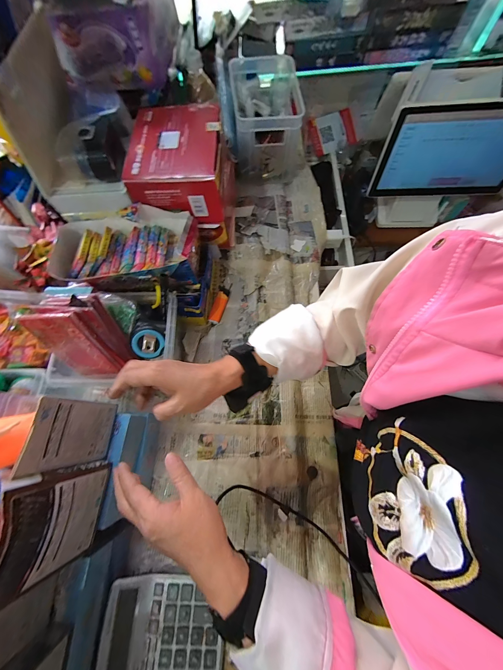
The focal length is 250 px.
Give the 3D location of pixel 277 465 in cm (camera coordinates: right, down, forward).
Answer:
(4.7, 23.5, 44.9)

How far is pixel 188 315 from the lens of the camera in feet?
1.635

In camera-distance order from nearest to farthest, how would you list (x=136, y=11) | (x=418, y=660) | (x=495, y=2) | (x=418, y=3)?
(x=418, y=660) < (x=136, y=11) < (x=418, y=3) < (x=495, y=2)

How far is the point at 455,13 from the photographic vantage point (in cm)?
59.4

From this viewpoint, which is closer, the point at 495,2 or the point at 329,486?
the point at 329,486

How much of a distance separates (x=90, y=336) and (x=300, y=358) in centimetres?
30.1

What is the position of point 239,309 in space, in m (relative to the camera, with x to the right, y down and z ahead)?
(-0.026, -0.057, 0.546)

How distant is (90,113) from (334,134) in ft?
2.625

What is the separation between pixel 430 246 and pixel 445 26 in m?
0.849

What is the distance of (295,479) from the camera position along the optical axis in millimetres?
448

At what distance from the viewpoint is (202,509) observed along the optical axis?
0.249 m

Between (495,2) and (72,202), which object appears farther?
(495,2)

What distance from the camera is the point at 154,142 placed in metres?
0.411

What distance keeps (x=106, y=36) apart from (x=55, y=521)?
657mm

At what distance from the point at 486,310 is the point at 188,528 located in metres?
0.302

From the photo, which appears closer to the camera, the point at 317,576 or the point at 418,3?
the point at 317,576

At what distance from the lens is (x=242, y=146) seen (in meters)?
0.589

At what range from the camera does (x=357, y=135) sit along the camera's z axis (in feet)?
2.983

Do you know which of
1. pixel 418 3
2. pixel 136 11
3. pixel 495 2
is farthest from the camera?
pixel 495 2

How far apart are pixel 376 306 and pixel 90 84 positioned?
2.032 feet

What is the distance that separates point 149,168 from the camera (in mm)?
394

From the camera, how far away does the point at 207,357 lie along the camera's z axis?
0.512m

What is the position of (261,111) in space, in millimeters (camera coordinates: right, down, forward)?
(22, -513, 571)
